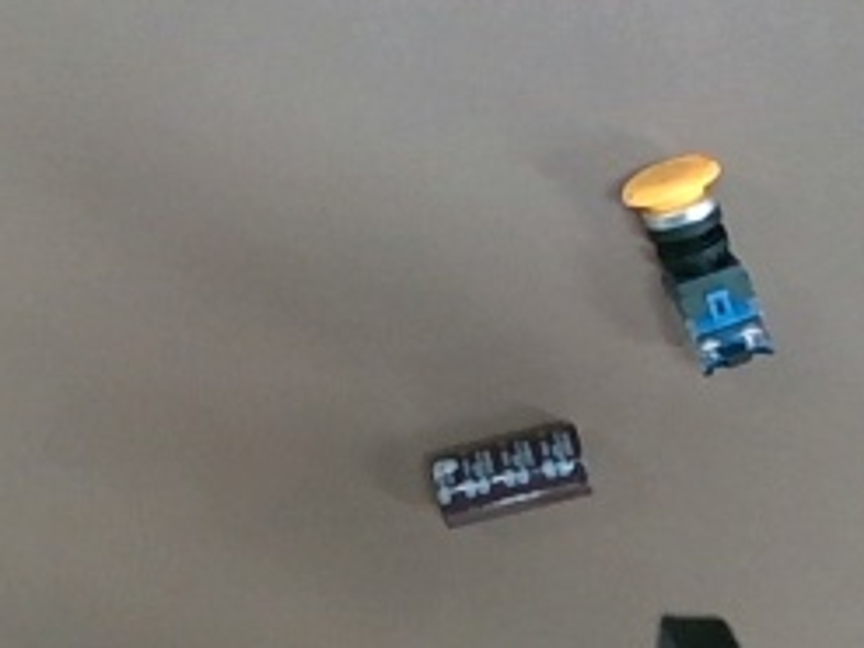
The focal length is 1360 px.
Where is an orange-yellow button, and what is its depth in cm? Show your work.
Pixel: (676, 183)
Edges: (623, 197), (718, 173)
Span in pixels = √((718 − 623)² + (197 − 173)²) = 98 px
Real span ≈ 3.7 cm
Depth = focal length × real span ÷ span in pixels = 1360 × 3.7 ÷ 98 = 51.3 cm
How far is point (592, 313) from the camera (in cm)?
55.7
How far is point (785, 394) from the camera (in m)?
0.558
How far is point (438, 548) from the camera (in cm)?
57.3
